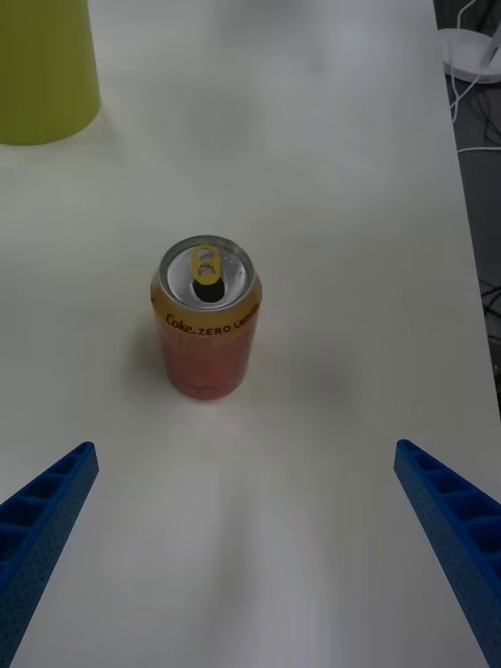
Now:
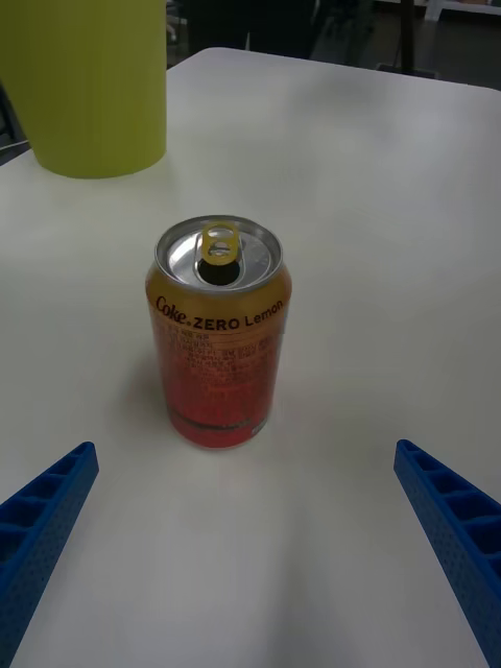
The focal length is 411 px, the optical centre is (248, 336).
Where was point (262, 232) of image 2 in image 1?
[238, 250]
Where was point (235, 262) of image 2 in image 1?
[220, 280]
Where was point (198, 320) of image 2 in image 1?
[201, 330]
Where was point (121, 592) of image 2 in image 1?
[165, 510]
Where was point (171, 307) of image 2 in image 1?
[179, 322]
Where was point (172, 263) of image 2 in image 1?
[174, 287]
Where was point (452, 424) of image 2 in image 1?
[383, 355]
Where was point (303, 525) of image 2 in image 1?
[283, 445]
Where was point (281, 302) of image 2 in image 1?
[257, 305]
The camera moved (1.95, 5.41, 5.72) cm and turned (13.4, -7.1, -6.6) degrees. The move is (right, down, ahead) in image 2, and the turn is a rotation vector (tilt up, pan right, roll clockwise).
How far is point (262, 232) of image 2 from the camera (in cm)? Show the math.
Match in image 1: (238, 250)
Lens distortion: small
Corrected for the turn = (238, 250) rotated by (-13.4, 7.1, 6.6) degrees = (293, 349)
Parallax in y = 349 - 232 = 117 px
Pixels from centre = 349 - 336 = 13 px
Depth = (focal length * move down - pixels from centre * move ahead) / parallax = (411 * 5.41 - 13 * 5.72) / 117 = (2223.51 - 74.36) / 117 = 2149.15 / 117 = 18.4 cm
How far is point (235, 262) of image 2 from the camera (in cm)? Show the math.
Match in image 1: (220, 280)
Lens distortion: small
Corrected for the turn = (220, 280) rotated by (-13.4, 7.1, 6.6) degrees = (272, 377)
Parallax in y = 377 - 262 = 115 px
Pixels from centre = 377 - 336 = 41 px
Depth = (focal length * move down - pixels from centre * move ahead) / parallax = (411 * 5.41 - 41 * 5.72) / 115 = (2223.51 - 234.52) / 115 = 1988.99 / 115 = 17.3 cm
